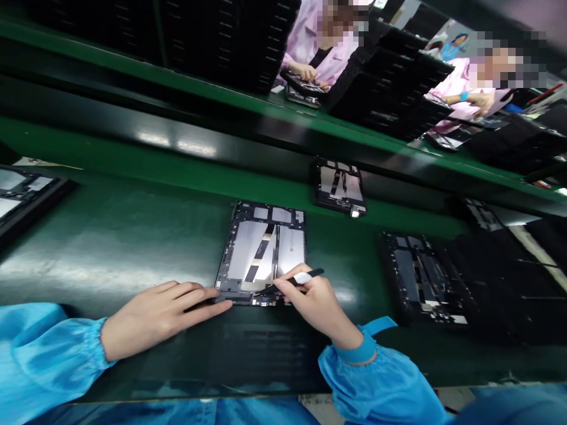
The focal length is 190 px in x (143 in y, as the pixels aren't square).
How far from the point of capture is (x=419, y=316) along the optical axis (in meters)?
0.372

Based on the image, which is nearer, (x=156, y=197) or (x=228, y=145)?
(x=156, y=197)

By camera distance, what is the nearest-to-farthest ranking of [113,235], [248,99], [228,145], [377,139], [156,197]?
[113,235] < [156,197] < [228,145] < [248,99] < [377,139]

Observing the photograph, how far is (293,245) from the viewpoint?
1.202 ft

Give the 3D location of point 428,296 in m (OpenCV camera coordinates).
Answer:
(0.303, 0.234, 0.411)

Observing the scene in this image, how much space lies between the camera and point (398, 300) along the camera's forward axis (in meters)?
0.378

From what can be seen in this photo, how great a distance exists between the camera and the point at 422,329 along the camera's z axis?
362 mm

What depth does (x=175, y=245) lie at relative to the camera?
0.311m

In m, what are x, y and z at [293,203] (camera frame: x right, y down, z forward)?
(0.024, -0.027, 0.456)

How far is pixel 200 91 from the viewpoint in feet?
2.208

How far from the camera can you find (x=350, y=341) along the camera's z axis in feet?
0.780

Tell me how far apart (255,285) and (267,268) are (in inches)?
1.58

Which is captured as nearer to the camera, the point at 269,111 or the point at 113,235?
the point at 113,235

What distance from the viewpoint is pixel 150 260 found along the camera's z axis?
0.933ft

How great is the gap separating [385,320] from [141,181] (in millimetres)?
526

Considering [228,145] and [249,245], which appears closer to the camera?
[249,245]

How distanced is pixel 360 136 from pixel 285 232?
0.810 m

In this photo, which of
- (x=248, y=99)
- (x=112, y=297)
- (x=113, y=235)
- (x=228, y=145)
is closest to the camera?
(x=112, y=297)

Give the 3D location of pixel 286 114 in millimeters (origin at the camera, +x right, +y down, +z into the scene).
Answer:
(12, -546, 798)

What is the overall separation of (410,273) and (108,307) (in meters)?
0.553

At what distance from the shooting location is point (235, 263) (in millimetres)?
304

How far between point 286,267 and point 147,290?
207 millimetres

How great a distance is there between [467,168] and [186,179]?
146.6 cm
